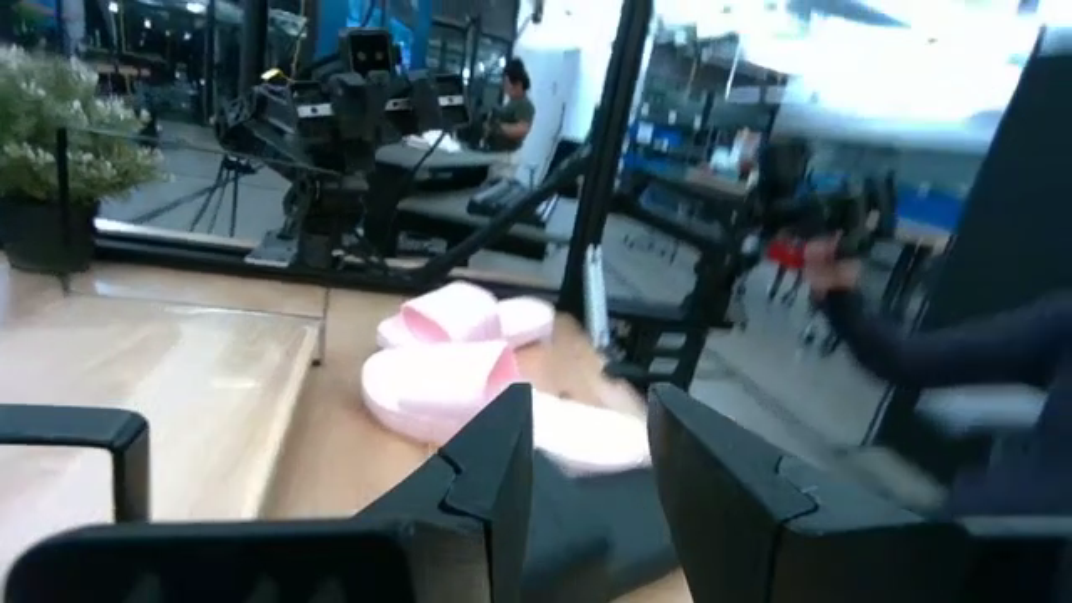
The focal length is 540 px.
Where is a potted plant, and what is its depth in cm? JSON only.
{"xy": [51, 101], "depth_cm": 50.6}
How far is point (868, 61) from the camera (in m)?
3.338
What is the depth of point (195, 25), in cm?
298.1
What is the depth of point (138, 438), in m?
0.102
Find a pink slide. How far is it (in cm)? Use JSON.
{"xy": [456, 315], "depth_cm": 55.9}
